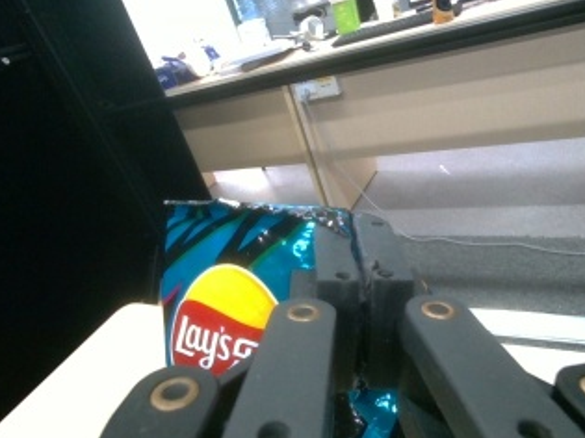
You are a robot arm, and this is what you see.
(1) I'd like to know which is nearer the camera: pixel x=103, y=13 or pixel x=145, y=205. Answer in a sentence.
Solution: Pixel x=103, y=13 is closer to the camera.
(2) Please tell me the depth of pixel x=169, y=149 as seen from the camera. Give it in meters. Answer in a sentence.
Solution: Pixel x=169, y=149 sits about 1.27 meters away.
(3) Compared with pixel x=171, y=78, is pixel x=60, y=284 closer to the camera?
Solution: yes
